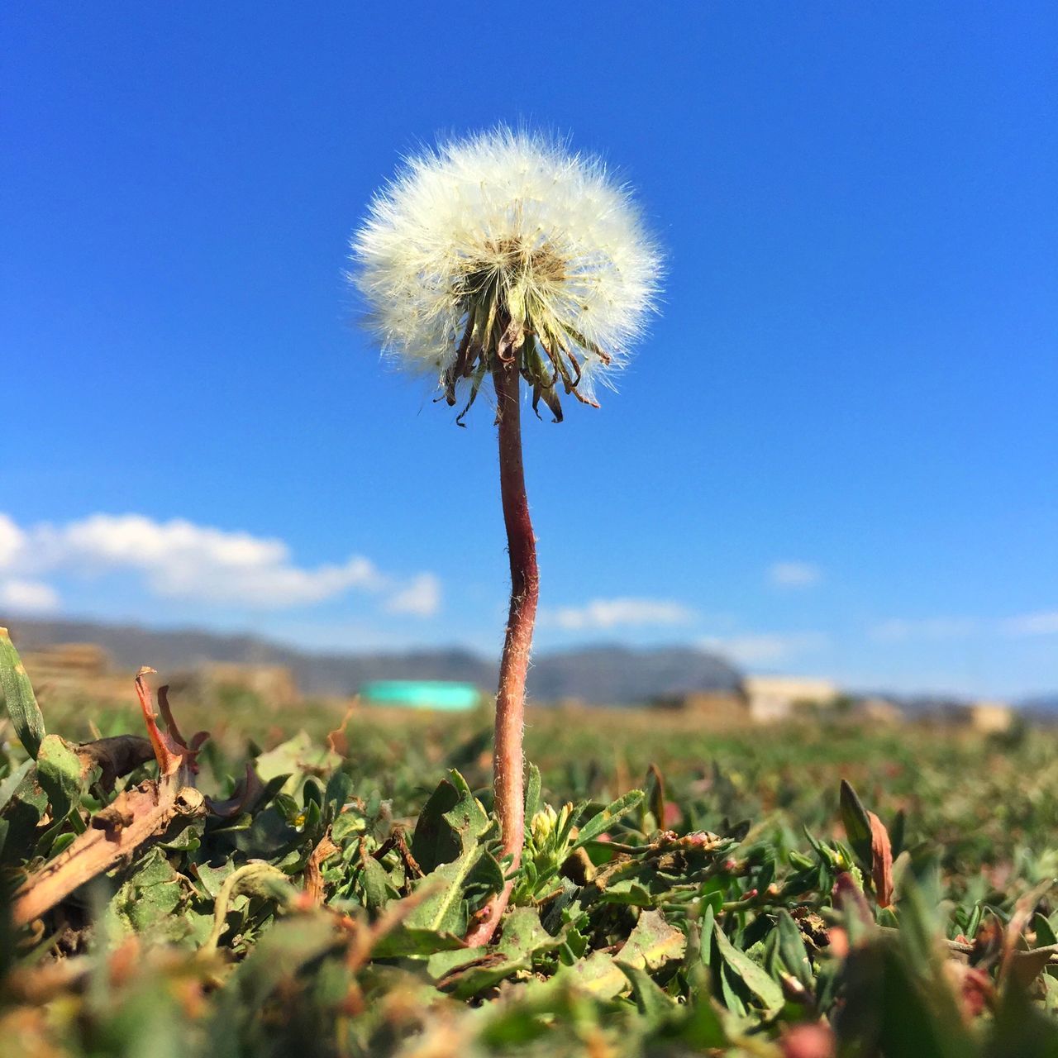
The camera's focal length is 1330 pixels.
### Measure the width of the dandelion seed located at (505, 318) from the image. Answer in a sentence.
I'd estimate 3.5 centimeters.

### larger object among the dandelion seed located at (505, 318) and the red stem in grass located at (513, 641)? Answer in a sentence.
The dandelion seed is the bigger object.

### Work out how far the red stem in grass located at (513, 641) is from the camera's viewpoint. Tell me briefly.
Approximately 16.9 centimeters.

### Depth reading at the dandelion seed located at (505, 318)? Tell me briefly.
About 17.1 centimeters from the camera.

